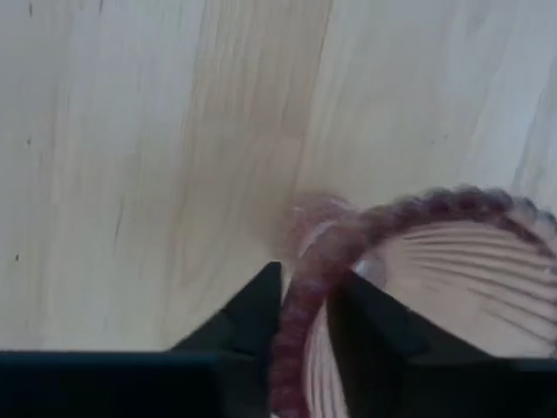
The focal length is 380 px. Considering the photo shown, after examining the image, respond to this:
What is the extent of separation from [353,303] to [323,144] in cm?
8.5

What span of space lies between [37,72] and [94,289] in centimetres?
8.6

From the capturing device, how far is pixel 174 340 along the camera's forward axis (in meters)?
0.16

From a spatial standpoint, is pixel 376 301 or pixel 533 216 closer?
pixel 376 301

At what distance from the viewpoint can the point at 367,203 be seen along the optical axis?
158 millimetres

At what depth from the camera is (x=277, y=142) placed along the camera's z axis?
0.488 feet

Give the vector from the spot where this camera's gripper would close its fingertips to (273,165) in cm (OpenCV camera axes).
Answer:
(-0.9, -3.8, 4.1)

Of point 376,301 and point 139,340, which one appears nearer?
point 376,301

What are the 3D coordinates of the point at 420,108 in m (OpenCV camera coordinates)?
(0.057, -0.040, 0.152)

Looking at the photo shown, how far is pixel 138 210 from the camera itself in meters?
0.15

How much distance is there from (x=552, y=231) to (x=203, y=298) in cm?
15.3

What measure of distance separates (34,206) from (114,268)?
1.54 inches

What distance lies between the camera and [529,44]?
15.2cm

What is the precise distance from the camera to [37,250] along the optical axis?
0.481 feet

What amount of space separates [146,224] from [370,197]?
0.303 ft

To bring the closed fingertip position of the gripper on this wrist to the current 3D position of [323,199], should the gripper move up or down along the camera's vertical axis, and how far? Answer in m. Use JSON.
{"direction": "up", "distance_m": 0.024}

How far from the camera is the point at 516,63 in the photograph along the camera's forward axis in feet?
0.50

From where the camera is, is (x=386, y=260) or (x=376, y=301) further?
(x=386, y=260)

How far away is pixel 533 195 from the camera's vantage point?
165 mm

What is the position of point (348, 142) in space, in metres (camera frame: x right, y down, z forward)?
(0.028, -0.027, 0.152)

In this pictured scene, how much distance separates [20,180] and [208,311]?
0.298ft

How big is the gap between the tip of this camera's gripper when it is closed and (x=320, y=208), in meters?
0.05

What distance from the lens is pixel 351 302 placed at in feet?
0.27

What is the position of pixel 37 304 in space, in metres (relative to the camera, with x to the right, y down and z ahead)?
(-0.100, 0.040, 0.151)

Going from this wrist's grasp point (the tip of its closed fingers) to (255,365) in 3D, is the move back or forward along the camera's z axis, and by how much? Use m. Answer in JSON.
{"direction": "back", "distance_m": 0.056}
